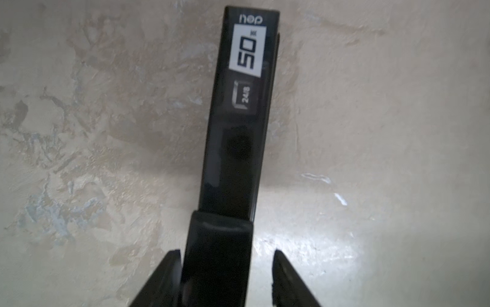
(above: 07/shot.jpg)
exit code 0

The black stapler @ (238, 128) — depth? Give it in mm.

81 mm

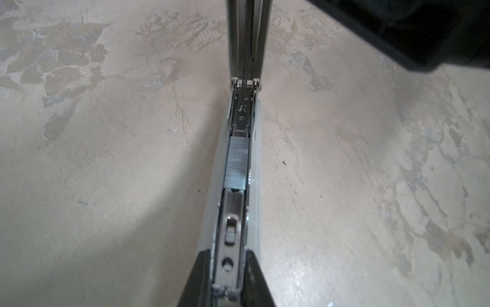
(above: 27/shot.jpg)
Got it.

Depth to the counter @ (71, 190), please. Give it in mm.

129 mm

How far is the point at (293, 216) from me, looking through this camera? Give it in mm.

169 mm

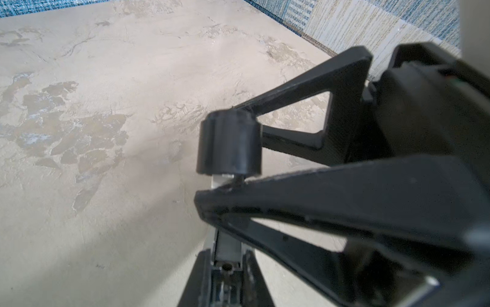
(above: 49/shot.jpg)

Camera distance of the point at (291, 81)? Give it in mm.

110 mm

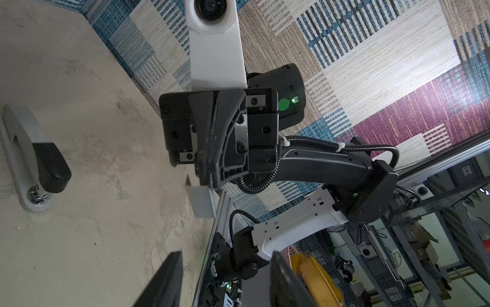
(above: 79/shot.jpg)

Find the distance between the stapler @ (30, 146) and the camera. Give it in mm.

245 mm

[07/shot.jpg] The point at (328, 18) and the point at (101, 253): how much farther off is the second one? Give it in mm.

32 mm

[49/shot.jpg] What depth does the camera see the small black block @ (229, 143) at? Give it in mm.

75 mm

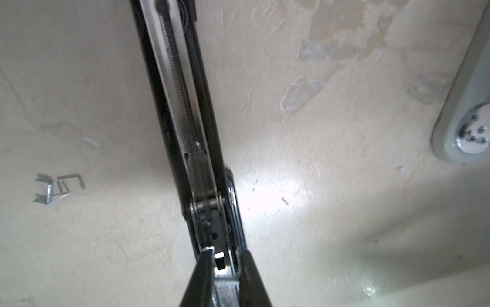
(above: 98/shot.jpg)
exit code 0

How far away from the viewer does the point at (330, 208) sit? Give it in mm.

144 mm

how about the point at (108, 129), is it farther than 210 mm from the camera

no

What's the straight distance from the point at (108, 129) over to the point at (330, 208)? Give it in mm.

144 mm

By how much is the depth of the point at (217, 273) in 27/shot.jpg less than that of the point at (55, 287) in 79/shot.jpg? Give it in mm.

164 mm

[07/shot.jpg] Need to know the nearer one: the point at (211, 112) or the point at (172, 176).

the point at (211, 112)

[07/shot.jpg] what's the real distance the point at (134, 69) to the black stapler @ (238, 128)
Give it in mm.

87 mm

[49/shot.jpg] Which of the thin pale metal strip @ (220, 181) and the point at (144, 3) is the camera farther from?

the point at (144, 3)

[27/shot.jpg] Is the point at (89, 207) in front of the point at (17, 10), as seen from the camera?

yes

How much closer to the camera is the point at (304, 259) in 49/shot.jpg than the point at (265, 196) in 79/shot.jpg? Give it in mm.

728 mm

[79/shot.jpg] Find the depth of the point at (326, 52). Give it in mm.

619 mm

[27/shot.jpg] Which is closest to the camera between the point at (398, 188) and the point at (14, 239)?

the point at (14, 239)

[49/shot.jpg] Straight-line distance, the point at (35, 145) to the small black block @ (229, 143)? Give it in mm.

241 mm

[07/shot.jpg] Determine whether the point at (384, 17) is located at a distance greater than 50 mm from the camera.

yes

